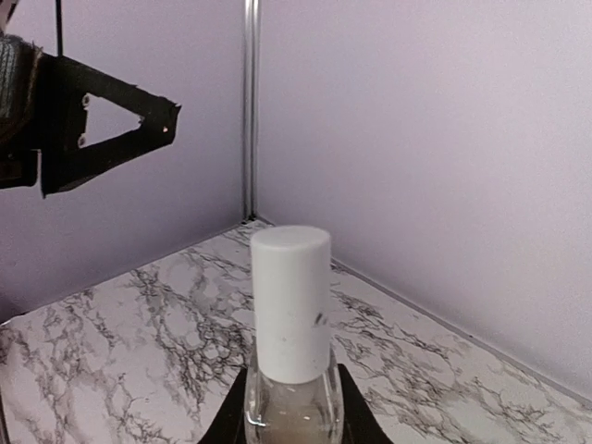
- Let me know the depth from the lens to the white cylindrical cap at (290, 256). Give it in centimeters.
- about 5.7 cm
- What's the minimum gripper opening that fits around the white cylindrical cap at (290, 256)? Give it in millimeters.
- about 15 mm
